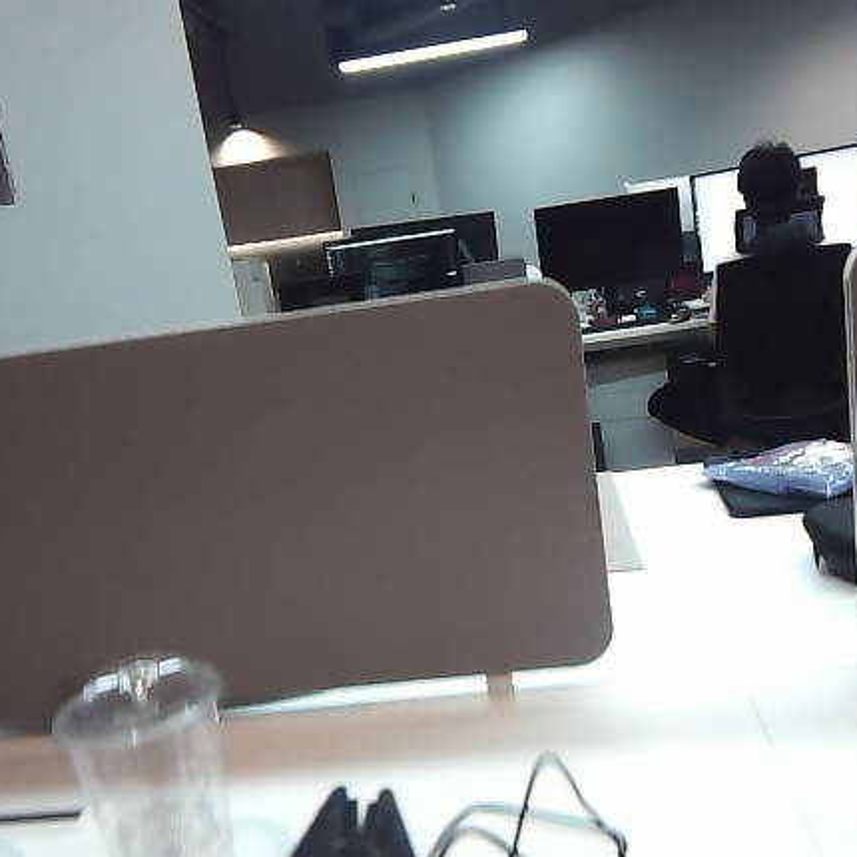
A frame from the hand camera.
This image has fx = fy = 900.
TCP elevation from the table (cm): 31.5
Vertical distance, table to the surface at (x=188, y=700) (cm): 14.7
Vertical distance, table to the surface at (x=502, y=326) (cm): 31.7
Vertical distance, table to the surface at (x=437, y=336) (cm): 31.6
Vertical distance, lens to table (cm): 37.2
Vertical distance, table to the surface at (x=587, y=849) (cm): 0.0
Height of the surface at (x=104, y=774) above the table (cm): 12.5
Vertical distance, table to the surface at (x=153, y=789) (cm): 10.9
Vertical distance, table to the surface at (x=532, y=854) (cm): 0.0
